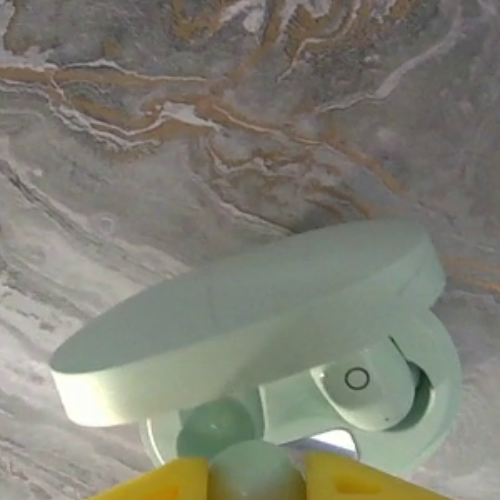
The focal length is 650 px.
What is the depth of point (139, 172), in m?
0.129
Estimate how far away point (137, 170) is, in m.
0.129
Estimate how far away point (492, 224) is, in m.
0.125
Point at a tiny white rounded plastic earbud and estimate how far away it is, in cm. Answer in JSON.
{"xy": [257, 492], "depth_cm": 8.6}
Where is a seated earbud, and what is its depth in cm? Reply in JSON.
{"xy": [369, 385], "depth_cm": 11.0}
